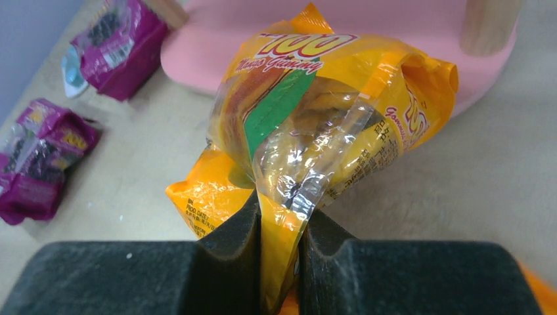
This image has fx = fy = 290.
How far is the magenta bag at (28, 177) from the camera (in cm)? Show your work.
True span ~ 16.4 cm
Edge pixels: (4, 219), (69, 110)
Span in pixels = sqrt((69 - 4)**2 + (219 - 110)**2) = 127 px
Depth = focal length * true span / span in pixels = 290 * 16.4 / 127 = 37.4 cm
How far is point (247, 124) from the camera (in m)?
0.120
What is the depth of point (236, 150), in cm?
13.6
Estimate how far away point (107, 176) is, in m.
0.379
